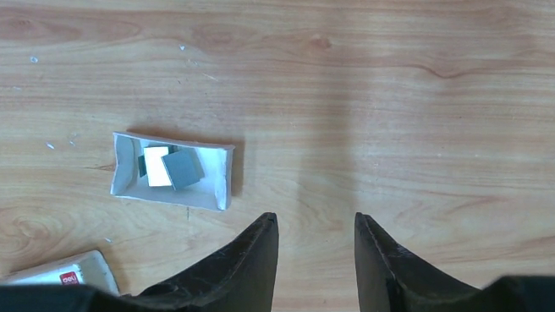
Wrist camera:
Operator: left/right distance from the fingertips to the small grey staple block at (184, 169)
No need to be exact. Use a full sentence.
Robot: The TCP must translate sideways to align with the small grey staple block at (184, 169), by 6 cm to the left.
Operator: How far does the hand need to go straight ahead to be even with the small grey staple block at (184, 169)? No need to be exact. Use a full sentence.
Robot: The forward distance from the fingertips along the approach axis to the small grey staple block at (184, 169) is 3 cm.
